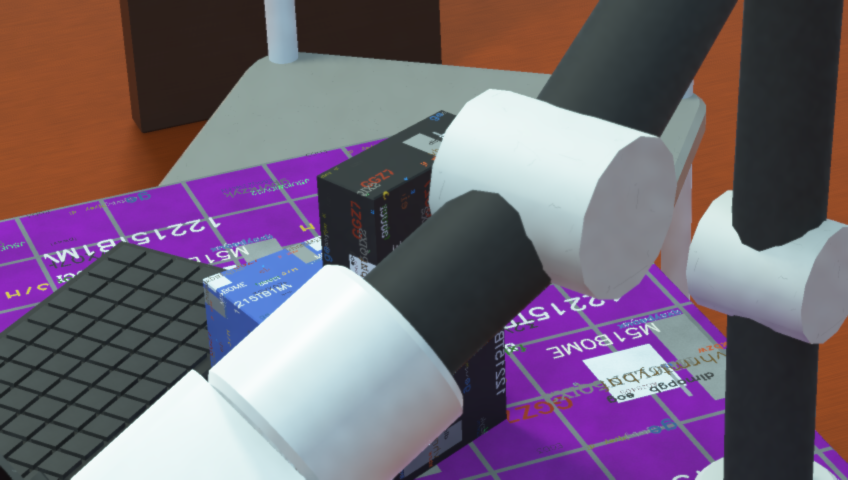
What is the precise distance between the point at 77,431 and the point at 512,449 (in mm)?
228

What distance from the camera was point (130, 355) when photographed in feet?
4.569

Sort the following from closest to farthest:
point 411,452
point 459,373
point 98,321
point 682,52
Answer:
point 411,452 < point 682,52 < point 459,373 < point 98,321

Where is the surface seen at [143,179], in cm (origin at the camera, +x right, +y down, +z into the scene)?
(-35.2, -7.6, 318.9)

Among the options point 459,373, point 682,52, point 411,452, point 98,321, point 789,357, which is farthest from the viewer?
point 98,321

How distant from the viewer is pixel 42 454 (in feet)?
4.289

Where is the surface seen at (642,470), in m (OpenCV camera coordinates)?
(0.112, 0.118, 1.305)

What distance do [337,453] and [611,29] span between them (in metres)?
0.188

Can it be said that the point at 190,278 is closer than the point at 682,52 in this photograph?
No

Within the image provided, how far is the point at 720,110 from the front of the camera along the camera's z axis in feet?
10.794

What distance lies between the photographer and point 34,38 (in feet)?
11.697

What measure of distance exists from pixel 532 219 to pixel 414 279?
0.043 m

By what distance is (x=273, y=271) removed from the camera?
4.417 feet

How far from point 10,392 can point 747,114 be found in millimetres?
457

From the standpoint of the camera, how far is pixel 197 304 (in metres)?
1.434

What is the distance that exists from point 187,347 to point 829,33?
17.71 inches

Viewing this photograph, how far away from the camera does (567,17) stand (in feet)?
11.665

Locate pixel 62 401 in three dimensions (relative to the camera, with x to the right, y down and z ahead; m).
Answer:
(-0.193, 0.086, 1.354)

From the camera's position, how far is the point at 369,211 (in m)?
1.214

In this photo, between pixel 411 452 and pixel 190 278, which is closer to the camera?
pixel 411 452

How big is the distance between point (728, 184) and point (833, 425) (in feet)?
1.751

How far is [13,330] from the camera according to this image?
141.5 centimetres

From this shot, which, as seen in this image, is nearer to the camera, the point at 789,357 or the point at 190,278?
the point at 789,357
